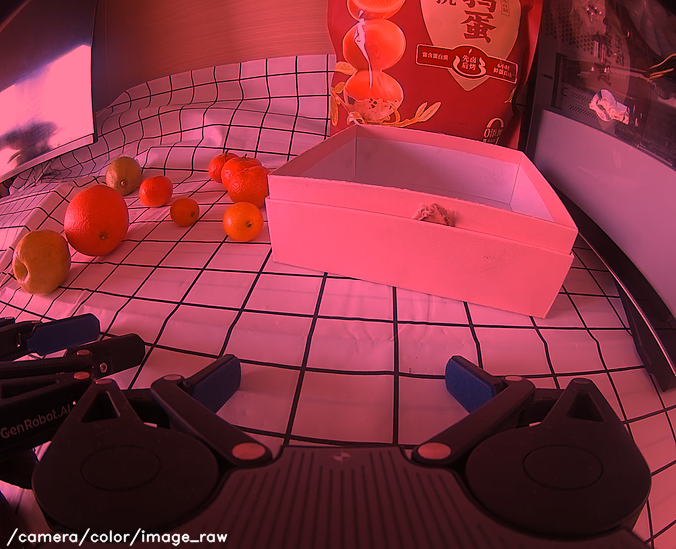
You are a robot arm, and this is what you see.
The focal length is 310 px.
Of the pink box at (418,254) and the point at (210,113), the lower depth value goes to the pink box at (418,254).
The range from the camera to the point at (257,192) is 28.4 centimetres.
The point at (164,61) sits 38.6 centimetres from the camera.
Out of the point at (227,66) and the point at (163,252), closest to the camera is the point at (163,252).
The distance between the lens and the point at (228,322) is 18.3 centimetres.
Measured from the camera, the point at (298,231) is 20.6 centimetres away.
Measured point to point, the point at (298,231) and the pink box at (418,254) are 8.0 centimetres apart.
